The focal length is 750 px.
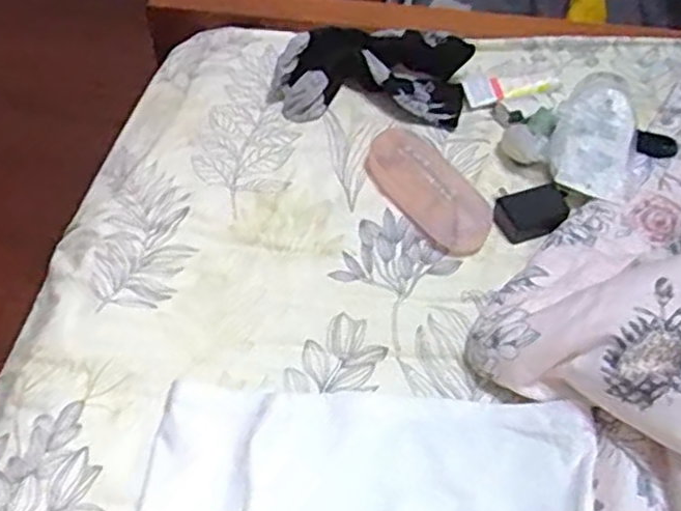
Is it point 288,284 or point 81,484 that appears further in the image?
point 288,284

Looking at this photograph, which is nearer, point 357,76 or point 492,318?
point 492,318

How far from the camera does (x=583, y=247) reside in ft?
2.29

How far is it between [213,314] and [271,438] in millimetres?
134

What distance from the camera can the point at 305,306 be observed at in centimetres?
66.4

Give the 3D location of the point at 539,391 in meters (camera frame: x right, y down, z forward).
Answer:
(0.156, 0.106, 0.586)

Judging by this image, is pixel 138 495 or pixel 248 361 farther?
pixel 248 361

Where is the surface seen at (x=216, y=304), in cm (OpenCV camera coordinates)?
(-10.9, 4.3, 66.0)

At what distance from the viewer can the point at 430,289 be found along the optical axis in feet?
2.24

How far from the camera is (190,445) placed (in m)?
0.56

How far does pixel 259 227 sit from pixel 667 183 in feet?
1.37

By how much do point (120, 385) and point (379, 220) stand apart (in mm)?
283

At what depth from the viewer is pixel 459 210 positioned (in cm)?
71.4

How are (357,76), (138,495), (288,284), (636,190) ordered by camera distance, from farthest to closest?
(357,76)
(636,190)
(288,284)
(138,495)

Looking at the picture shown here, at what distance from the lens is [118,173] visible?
0.79m

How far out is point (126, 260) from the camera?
69.2cm

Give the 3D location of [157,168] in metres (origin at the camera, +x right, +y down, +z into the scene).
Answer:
(-0.192, -0.091, 0.788)

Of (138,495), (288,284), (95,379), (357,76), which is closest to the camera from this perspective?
(138,495)

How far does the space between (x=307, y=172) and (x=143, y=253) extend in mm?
184

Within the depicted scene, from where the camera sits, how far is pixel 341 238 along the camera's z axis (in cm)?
71.4

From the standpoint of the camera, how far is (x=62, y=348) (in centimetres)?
63.3

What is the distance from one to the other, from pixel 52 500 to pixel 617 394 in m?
0.41

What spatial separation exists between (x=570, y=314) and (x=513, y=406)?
8.6cm
